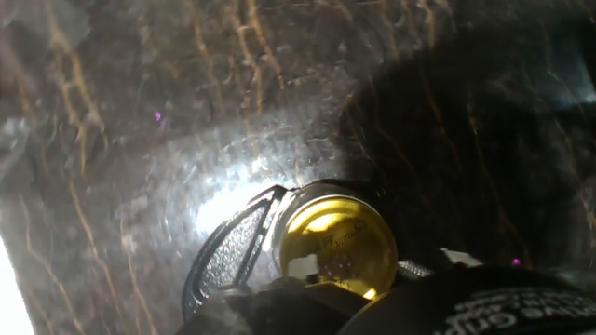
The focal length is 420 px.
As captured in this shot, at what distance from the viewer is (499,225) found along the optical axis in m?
0.343

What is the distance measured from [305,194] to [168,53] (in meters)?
0.161

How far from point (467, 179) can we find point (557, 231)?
0.084 m

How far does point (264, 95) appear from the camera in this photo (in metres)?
0.341

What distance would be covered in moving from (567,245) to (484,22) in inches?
7.60

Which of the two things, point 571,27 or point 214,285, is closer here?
point 214,285

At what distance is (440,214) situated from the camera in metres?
0.342

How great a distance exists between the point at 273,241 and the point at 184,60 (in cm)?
16.2

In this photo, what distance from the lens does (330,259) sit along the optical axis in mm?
249

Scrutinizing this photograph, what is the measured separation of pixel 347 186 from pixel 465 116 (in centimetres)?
11.1

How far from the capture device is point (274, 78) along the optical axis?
341 mm

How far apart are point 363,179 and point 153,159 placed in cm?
17.0

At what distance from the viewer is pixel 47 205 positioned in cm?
33.6

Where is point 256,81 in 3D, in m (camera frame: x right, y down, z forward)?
(-0.039, -0.072, 0.341)

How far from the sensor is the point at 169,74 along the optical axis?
34.0 cm

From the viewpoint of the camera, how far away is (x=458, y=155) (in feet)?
1.126

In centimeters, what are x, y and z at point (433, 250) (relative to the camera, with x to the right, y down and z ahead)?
(10.4, 6.5, 34.1)

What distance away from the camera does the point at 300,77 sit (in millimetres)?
342

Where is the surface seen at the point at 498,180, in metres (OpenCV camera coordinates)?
(0.158, 0.009, 0.343)
